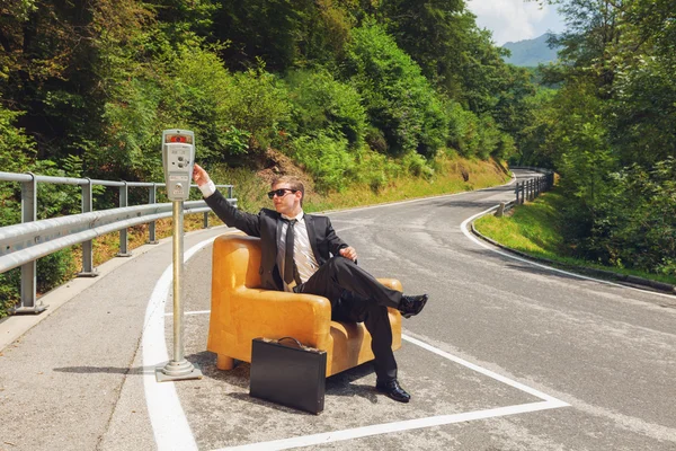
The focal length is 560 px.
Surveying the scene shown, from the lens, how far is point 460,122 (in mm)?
49781

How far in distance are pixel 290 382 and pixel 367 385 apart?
843 millimetres

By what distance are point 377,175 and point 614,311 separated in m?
25.6

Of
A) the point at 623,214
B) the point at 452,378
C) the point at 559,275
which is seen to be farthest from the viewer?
the point at 623,214

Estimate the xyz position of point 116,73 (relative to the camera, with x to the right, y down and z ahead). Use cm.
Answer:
(-594, -407, 1505)

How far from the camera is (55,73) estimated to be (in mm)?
13453

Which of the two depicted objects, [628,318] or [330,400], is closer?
[330,400]

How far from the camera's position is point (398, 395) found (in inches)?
158

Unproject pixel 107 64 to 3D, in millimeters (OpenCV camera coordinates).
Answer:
(-6075, -4233, 14789)

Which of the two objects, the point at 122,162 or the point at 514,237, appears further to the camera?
the point at 514,237

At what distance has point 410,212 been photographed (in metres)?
25.2

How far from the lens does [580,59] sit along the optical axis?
127 feet

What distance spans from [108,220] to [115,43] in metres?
8.94

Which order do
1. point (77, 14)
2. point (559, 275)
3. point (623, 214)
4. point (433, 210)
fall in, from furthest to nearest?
point (433, 210) → point (623, 214) → point (77, 14) → point (559, 275)

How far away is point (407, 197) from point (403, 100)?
288 inches

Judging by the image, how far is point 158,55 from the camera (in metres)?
23.8

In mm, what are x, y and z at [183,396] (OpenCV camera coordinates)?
(-1060, 1168, 3838)

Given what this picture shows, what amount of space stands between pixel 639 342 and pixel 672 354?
0.45 metres

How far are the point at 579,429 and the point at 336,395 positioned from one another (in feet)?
5.40

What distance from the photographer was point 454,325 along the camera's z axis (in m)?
6.38

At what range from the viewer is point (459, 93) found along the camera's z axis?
187 ft

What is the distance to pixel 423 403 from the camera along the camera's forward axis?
398 cm

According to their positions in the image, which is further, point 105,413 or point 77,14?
point 77,14
